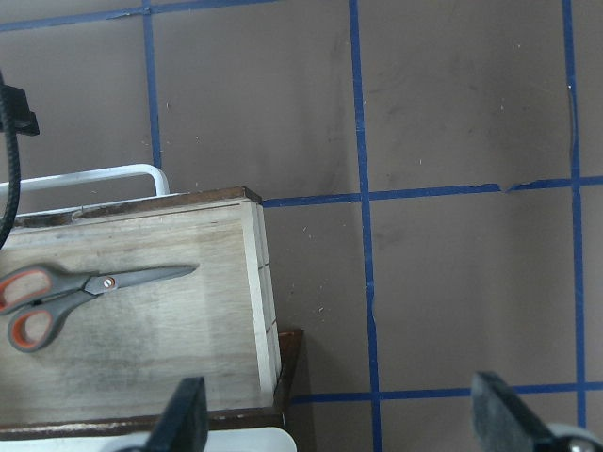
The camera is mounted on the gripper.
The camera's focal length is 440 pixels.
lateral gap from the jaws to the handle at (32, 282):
0.271 m to the left
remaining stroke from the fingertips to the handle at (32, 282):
0.250 m
